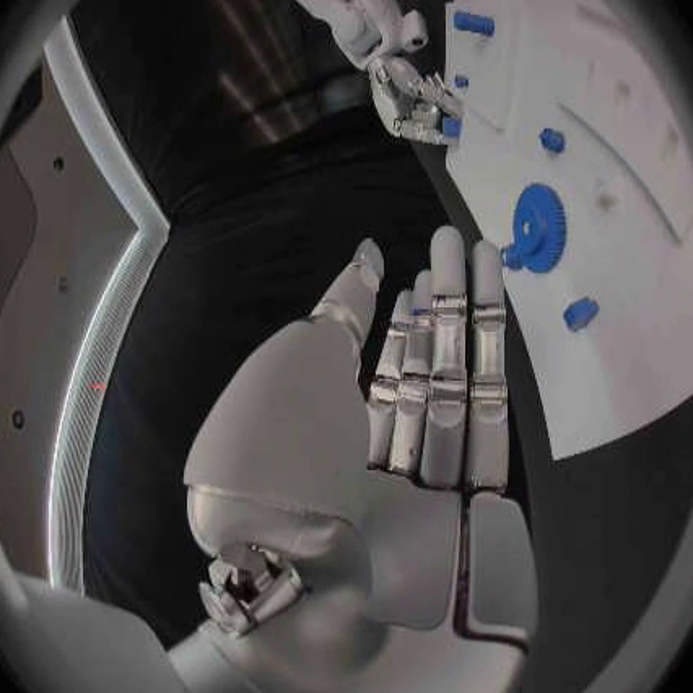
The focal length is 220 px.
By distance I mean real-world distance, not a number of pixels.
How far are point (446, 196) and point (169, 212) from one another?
1.822m

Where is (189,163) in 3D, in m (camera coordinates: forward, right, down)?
(1.015, -1.002, -0.934)

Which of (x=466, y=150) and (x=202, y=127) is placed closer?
(x=466, y=150)

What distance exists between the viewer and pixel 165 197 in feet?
3.688

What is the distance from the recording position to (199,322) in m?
0.832

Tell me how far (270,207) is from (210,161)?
1.749 ft

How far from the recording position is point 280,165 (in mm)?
1200

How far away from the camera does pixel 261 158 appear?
114.1 centimetres

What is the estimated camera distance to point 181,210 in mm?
1248

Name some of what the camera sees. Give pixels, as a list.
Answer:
- gear (536, 226)

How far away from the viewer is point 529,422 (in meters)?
0.152

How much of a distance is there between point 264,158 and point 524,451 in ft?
5.168

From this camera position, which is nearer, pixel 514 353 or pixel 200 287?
pixel 514 353

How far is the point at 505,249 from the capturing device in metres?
0.158

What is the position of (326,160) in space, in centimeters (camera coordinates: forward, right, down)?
(118.5, -12.3, -91.9)

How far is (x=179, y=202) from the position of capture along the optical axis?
3.908ft

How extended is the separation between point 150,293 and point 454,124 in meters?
1.495
